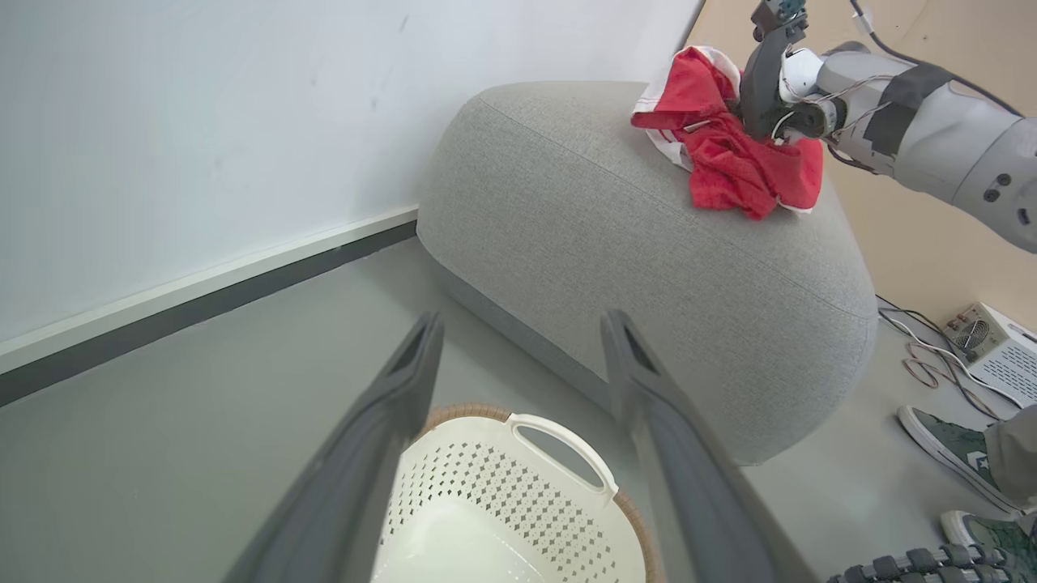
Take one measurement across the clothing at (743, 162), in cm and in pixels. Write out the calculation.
True span ≈ 20.9 cm
Opposite edges: (656, 80), (796, 211)
Apparent span = √((796 − 656)² + (211 − 80)²) = 192 px
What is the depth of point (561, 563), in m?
0.382
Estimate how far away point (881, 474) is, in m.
0.688
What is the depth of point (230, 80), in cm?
35.1
